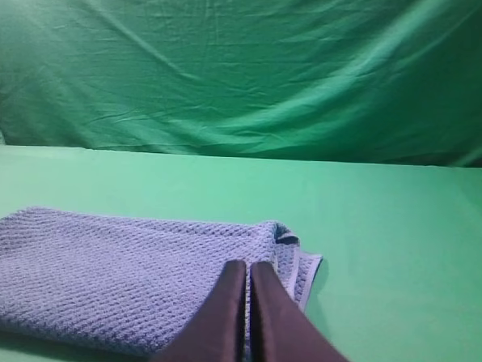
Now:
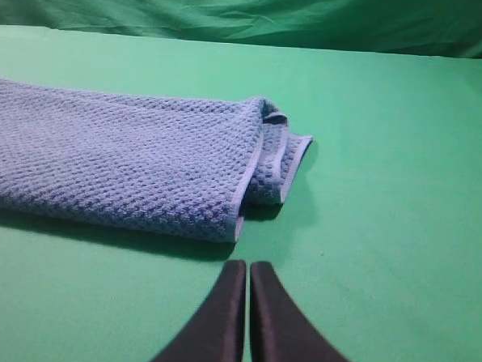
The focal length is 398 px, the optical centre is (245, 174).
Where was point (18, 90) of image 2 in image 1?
[60, 218]
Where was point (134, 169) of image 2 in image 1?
[164, 299]
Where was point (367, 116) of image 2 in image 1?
[371, 231]
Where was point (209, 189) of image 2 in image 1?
hidden
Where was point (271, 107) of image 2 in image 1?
[283, 228]
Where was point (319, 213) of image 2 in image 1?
[332, 337]
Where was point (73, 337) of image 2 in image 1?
out of view
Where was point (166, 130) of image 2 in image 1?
[190, 255]
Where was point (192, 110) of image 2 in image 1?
[213, 234]
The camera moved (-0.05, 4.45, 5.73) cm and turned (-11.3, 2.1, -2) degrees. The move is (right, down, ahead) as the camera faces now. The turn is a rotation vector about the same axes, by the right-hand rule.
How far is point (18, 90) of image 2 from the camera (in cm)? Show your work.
In image 1: (60, 218)
Lens distortion: small
Without the rotation = (60, 218) rotated by (11.3, -2.1, 2) degrees = (42, 132)
Shift in y = 132 − 90 = 42 px
Pixels from centre = 132 − 174 = -42 px
Depth = (focal length × move down − pixels from centre × move ahead) ÷ shift = (398 × 4.45 − (-42) × 5.73) ÷ 42 = (1771.1 − (-240.66)) ÷ 42 = 2011.76 ÷ 42 = 47.9 cm
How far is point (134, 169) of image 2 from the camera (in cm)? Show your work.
In image 1: (164, 299)
Lens distortion: small
Without the rotation = (164, 299) rotated by (11.3, -2.1, 2) degrees = (149, 214)
Shift in y = 214 − 169 = 45 px
Pixels from centre = 214 − 174 = 40 px
Depth = (focal length × move down − pixels from centre × move ahead) ÷ shift = (398 × 4.45 − 40 × 5.73) ÷ 45 = (1771.1 − 229.2) ÷ 45 = 1541.9 ÷ 45 = 34.3 cm
